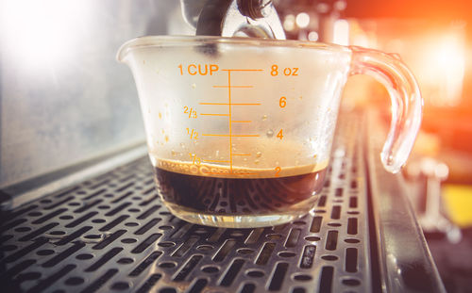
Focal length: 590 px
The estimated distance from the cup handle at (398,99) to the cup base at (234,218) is 0.091 meters.
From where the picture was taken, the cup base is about 0.256 meters away.
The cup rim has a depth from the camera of 0.238 meters.
